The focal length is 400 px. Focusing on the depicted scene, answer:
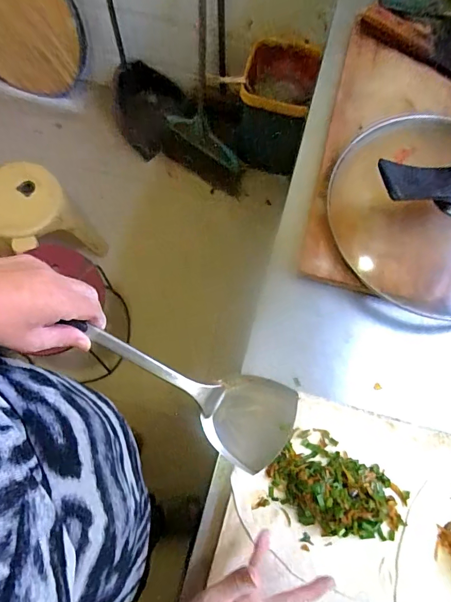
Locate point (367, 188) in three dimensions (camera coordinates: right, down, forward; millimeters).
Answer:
(185, -139, 570)

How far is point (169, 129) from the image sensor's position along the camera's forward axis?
148.4 cm

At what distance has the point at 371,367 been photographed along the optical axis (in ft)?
1.74

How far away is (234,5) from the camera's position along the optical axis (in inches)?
49.38

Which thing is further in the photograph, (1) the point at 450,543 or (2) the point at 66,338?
(1) the point at 450,543

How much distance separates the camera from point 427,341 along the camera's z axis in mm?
552

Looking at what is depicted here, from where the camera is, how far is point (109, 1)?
1339 mm

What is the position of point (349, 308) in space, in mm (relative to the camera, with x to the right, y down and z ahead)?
(165, 16, 552)

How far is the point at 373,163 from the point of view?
1.866 ft

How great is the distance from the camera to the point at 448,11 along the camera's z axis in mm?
708

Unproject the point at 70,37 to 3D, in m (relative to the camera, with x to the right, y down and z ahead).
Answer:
(-0.505, -0.829, 1.454)

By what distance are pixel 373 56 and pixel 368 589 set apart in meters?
0.75

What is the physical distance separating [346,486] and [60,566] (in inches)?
12.15

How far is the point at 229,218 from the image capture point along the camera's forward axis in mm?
1535

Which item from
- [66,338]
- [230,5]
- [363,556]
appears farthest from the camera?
[230,5]

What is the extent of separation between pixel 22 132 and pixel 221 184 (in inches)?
27.32

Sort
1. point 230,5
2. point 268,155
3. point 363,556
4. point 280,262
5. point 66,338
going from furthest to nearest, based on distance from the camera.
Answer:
1. point 268,155
2. point 230,5
3. point 280,262
4. point 363,556
5. point 66,338

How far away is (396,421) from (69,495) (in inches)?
14.87

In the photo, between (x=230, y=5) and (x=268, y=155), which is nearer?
(x=230, y=5)

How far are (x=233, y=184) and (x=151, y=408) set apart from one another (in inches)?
34.03

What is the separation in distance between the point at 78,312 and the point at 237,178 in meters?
1.27

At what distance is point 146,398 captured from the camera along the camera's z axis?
1.11 metres

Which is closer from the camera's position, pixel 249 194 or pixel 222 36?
pixel 222 36
